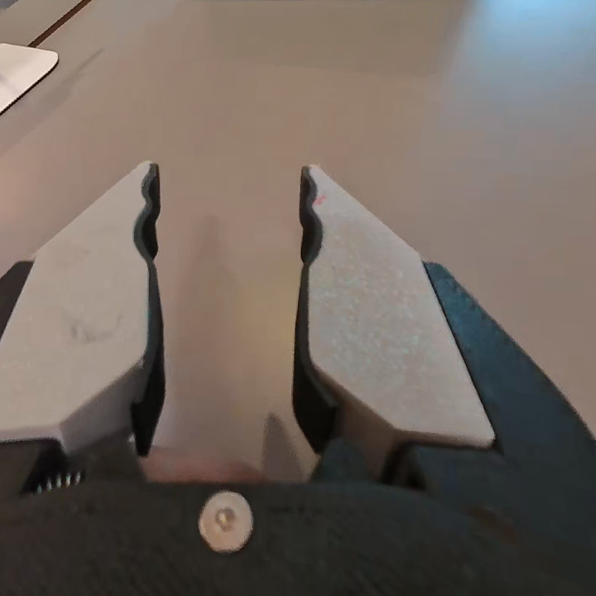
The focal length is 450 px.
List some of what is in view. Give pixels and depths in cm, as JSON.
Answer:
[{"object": "table", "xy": [450, 78], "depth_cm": 28.2}]

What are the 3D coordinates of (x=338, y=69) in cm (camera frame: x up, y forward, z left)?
(16.9, 31.0, -2.9)

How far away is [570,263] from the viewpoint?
0.704 feet

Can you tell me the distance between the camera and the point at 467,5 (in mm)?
315

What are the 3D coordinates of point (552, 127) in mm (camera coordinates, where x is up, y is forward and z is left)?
(95, 250, -134)

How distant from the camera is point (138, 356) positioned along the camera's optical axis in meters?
0.073

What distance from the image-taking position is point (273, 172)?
0.275 metres

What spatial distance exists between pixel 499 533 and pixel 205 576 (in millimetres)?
35

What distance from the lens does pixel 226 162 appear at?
28.7 centimetres

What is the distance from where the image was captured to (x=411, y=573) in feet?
0.180

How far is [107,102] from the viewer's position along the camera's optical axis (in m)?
0.353

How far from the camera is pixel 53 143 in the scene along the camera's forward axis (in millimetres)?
341
